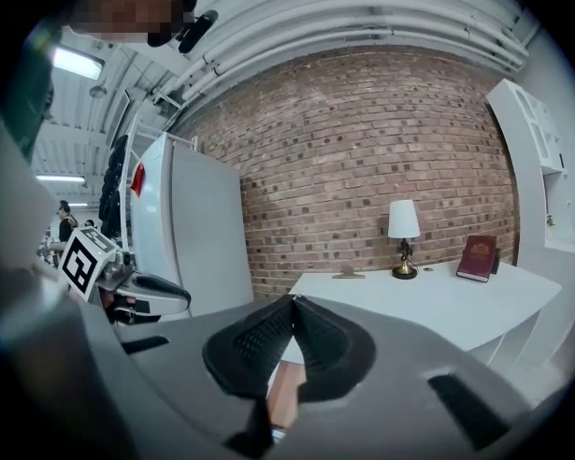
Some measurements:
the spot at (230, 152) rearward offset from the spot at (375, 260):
30.9cm
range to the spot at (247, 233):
102.7cm
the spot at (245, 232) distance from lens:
103.2cm
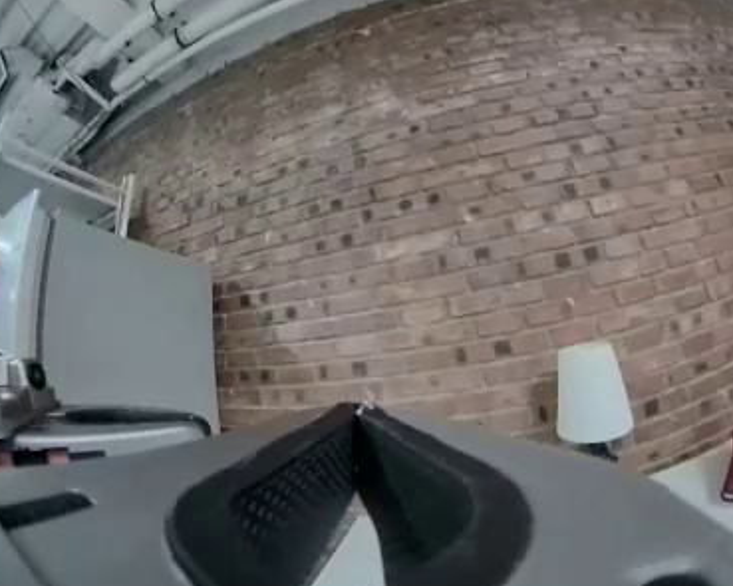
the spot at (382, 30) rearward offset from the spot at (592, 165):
23.4cm
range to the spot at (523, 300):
69.5cm
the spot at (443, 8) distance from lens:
84.2cm
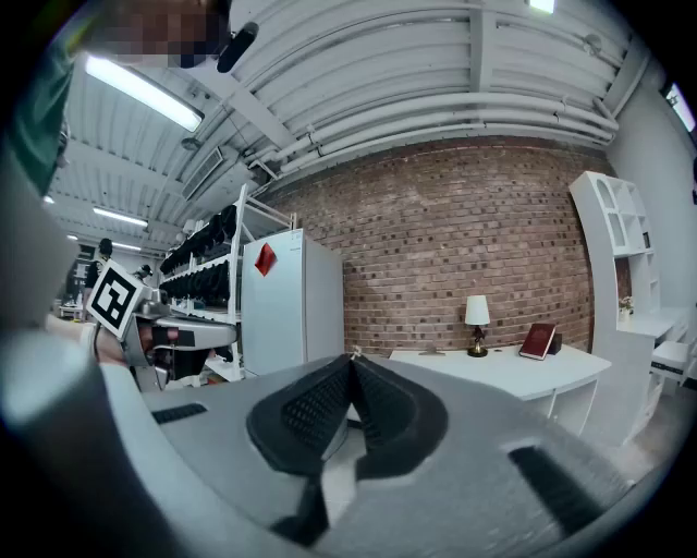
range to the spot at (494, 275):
93.9cm
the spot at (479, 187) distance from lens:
102.3cm
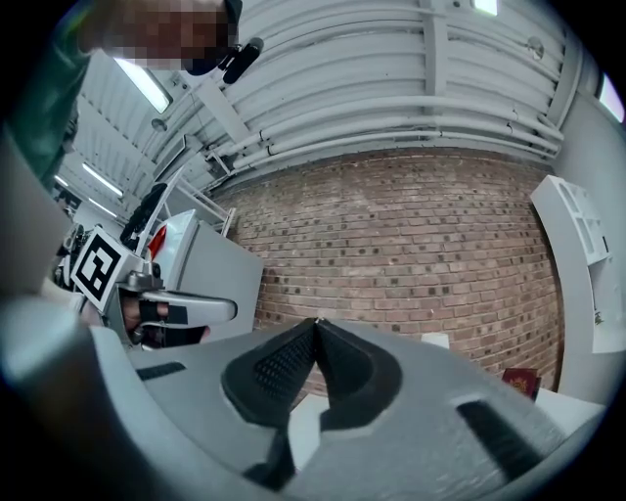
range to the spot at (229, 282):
66.0cm
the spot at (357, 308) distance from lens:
72.1cm
